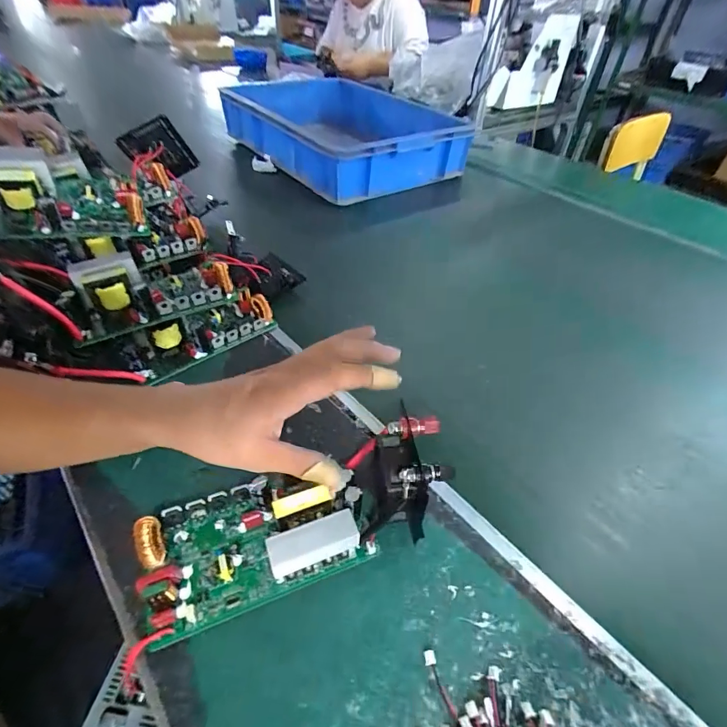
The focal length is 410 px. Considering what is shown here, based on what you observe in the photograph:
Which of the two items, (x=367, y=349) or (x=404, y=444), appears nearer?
(x=367, y=349)

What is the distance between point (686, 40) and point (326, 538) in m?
2.638

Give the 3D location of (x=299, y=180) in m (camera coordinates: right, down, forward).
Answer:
(-0.158, -0.449, 1.011)

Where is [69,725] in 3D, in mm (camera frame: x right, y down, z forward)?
(-343, 422, 480)

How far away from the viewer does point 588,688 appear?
30.0 centimetres

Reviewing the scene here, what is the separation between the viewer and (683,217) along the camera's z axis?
105.1 centimetres

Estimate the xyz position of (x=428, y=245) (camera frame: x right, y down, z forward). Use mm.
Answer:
(149, -270, 937)

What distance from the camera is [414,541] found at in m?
0.370

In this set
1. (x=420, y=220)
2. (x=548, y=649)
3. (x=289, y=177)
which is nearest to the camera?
(x=548, y=649)

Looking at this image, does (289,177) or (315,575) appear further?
(289,177)

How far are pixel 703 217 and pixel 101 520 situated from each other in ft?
4.468

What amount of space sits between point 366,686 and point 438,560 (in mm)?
109

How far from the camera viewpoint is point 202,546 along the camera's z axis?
0.360 metres

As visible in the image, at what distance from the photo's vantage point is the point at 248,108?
1.100 m

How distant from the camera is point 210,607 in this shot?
1.069 feet

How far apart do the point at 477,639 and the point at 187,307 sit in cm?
45.8

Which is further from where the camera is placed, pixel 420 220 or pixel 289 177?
pixel 289 177

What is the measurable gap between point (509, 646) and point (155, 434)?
0.310 meters

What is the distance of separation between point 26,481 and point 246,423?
29.48 inches

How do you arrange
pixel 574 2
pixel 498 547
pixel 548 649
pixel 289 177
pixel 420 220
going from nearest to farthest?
pixel 548 649, pixel 498 547, pixel 420 220, pixel 289 177, pixel 574 2

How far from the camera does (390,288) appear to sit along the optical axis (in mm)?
1041

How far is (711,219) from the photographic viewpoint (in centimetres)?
101.5

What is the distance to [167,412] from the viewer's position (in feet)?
0.946
